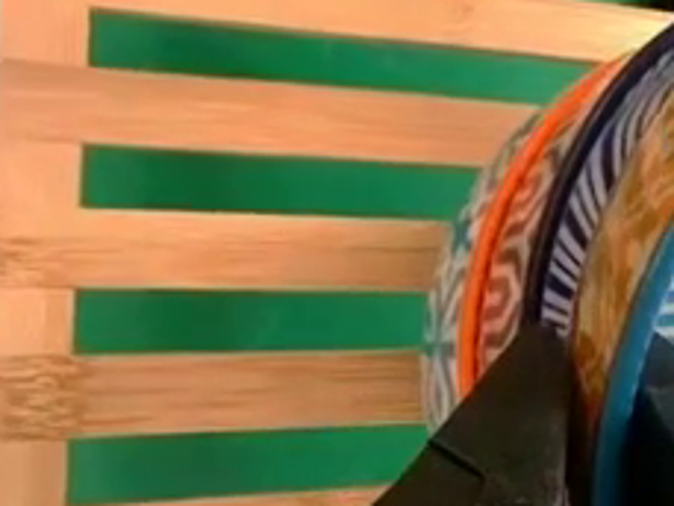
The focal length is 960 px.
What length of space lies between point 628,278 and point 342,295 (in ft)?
0.43

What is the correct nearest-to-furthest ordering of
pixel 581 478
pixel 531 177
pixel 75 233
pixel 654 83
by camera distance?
pixel 581 478, pixel 654 83, pixel 531 177, pixel 75 233

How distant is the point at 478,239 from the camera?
139mm

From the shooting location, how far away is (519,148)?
5.63 inches

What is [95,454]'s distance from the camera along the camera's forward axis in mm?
200

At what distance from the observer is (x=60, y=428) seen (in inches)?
7.27

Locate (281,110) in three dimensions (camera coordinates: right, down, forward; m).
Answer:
(-0.011, -0.029, 0.200)

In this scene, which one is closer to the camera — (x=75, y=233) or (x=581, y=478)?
(x=581, y=478)

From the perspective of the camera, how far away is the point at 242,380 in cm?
19.2

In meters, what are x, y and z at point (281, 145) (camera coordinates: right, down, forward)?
(-0.010, -0.022, 0.199)

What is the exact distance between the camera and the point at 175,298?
0.683 ft

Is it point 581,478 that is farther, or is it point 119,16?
point 119,16

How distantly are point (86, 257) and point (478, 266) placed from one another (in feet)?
0.28

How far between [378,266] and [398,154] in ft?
0.08

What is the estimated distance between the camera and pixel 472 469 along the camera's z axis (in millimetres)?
71

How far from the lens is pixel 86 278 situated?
0.19 m

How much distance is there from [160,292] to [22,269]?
0.03m

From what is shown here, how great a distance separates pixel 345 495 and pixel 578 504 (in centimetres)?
11.1

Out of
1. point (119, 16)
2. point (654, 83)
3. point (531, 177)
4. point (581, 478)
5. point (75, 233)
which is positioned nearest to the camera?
point (581, 478)

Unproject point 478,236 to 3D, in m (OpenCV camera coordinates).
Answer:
(0.021, -0.002, 0.139)

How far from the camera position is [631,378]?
84 millimetres

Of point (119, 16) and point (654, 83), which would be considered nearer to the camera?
point (654, 83)

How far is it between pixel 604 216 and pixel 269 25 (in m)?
0.12
